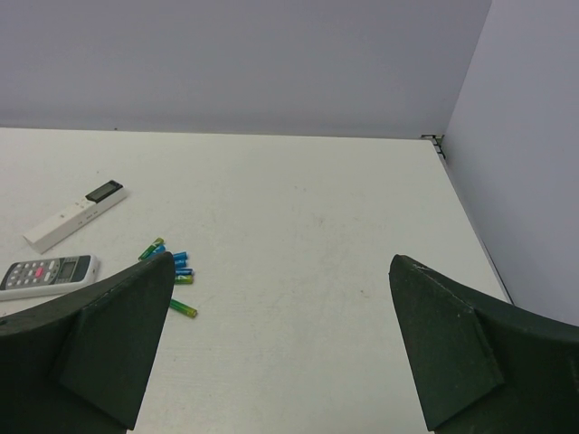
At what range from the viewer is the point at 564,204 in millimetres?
406

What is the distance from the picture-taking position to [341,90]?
69.2 cm

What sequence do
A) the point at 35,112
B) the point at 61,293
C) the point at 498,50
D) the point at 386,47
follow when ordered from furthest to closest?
the point at 35,112
the point at 386,47
the point at 498,50
the point at 61,293

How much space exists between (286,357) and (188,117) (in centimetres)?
54.8

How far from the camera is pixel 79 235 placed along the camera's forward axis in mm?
523

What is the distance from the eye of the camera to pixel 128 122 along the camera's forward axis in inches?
30.10

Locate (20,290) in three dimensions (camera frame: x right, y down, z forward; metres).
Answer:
(-0.330, 0.093, 0.435)

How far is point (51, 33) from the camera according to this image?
25.11 inches

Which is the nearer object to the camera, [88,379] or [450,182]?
[88,379]

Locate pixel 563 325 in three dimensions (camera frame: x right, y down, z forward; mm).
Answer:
(56, 23, 72)

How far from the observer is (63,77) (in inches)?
27.47

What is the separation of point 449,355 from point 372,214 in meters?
0.48

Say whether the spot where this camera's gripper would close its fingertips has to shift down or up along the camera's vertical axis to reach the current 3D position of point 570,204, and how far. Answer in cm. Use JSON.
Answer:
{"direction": "up", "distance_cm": 3.1}

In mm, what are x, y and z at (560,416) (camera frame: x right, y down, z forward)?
(47, 35, 61)

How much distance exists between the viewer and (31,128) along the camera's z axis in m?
0.74

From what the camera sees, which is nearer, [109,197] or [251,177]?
[109,197]

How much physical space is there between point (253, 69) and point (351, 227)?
35.8 centimetres

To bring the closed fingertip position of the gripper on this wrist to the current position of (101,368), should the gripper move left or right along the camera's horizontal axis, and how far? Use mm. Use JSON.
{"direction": "left", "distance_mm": 45}

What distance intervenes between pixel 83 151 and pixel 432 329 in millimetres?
738

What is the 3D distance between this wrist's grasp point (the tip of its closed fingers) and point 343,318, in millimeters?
309

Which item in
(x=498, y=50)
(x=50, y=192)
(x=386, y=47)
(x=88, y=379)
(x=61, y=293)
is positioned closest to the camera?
(x=88, y=379)

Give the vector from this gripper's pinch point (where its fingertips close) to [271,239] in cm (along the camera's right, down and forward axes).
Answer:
(-2.0, 1.6, 37.4)

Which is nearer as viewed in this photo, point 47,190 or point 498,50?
point 498,50

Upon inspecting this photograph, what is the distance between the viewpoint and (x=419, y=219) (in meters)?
0.56

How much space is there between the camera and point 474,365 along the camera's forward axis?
0.08 meters

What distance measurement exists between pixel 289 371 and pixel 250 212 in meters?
0.26

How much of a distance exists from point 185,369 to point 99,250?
228 mm
